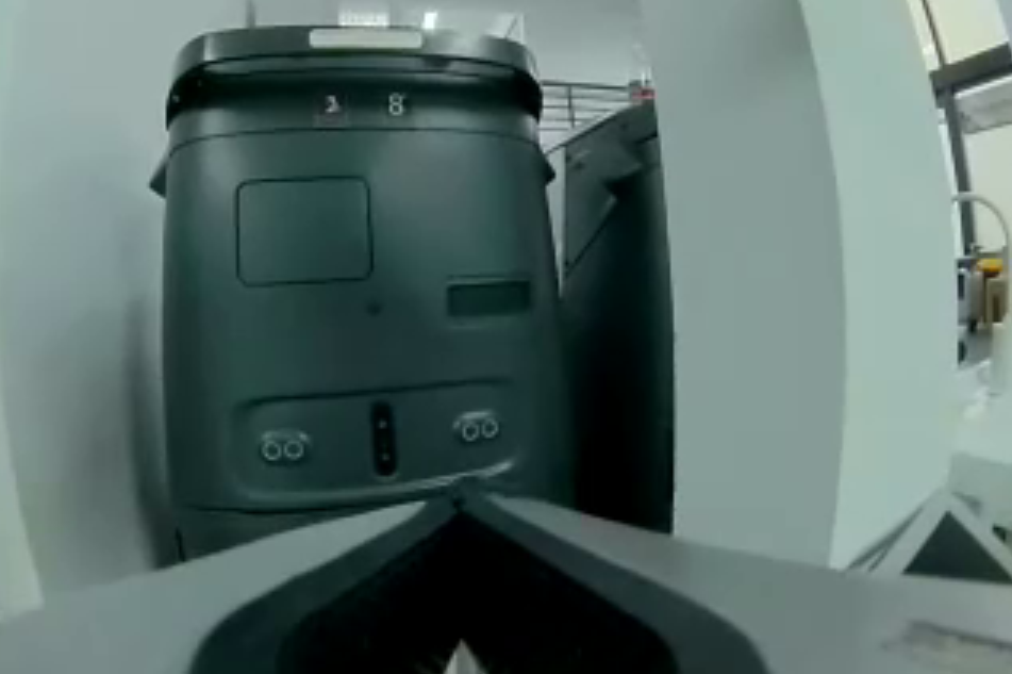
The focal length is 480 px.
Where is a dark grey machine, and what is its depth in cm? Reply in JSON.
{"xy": [355, 289], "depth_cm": 54.5}
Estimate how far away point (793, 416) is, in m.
0.36
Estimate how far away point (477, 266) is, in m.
0.58
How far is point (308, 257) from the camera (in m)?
0.54
